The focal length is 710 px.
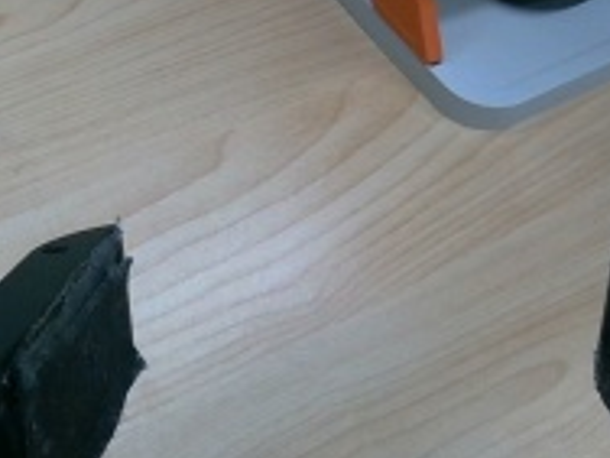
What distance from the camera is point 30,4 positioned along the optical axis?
0.294 metres

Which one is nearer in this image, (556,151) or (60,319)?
(60,319)

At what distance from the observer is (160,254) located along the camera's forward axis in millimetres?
231

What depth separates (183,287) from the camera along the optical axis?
22.4 centimetres

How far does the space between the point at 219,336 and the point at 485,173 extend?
0.115m

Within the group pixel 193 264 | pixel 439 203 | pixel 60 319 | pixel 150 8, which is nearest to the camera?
pixel 60 319

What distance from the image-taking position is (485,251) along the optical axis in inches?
9.42

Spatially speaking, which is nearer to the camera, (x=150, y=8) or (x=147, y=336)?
(x=147, y=336)

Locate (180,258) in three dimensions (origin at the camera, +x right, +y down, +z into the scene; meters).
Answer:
(-0.040, 0.010, 0.230)

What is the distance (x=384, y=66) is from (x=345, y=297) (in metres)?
0.108

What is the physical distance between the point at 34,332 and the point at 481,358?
0.543 feet

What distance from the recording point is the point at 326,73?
0.928ft

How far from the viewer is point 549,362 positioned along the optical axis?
0.711 feet

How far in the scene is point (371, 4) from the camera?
0.943 ft

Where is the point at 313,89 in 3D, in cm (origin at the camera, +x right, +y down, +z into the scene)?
(0.3, -5.3, 27.8)

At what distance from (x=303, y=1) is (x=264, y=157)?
87 millimetres

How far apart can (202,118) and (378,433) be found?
13.3cm

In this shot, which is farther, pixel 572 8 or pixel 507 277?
pixel 572 8

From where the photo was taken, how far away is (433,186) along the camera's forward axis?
254 millimetres

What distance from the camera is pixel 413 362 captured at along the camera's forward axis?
21.4 centimetres

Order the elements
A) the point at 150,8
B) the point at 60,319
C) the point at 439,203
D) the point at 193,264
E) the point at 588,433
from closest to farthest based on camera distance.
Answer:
the point at 60,319 < the point at 588,433 < the point at 193,264 < the point at 439,203 < the point at 150,8

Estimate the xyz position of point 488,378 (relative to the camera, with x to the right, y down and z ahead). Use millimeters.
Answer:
(56, 46, 212)

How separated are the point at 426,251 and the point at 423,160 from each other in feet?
0.131
